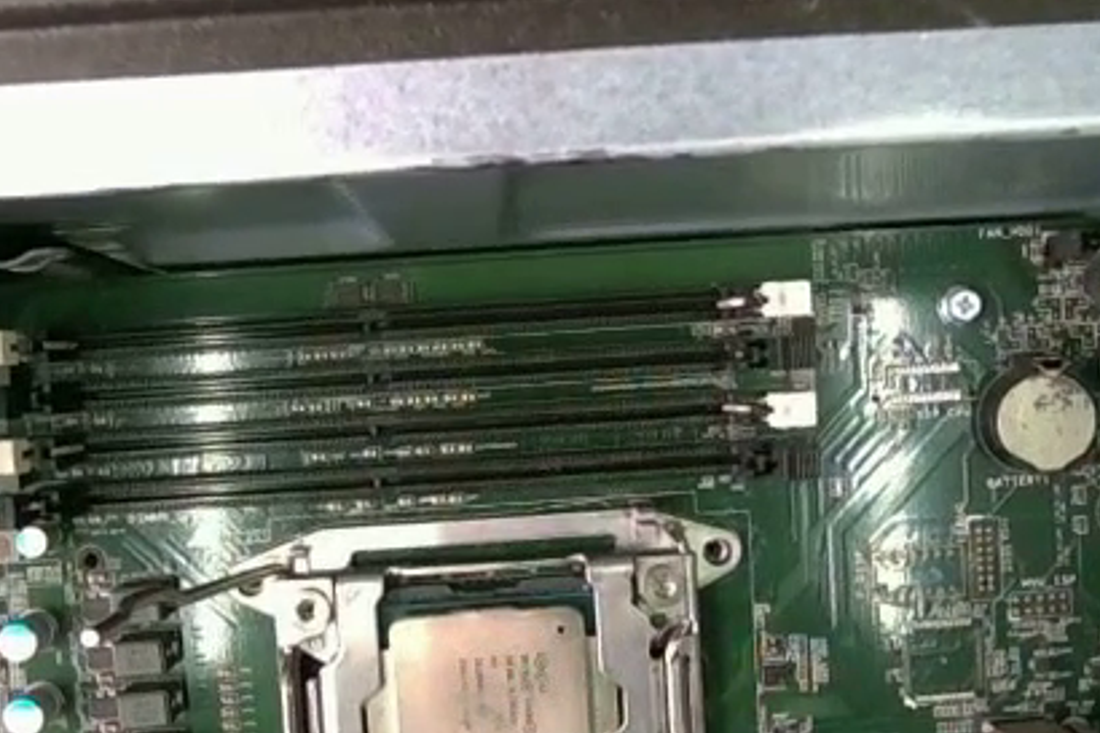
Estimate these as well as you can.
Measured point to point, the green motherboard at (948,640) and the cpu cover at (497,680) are 93 mm apart.
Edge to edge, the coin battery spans 23 mm.
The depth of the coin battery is 209 mm.
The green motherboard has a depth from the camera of 216 mm.
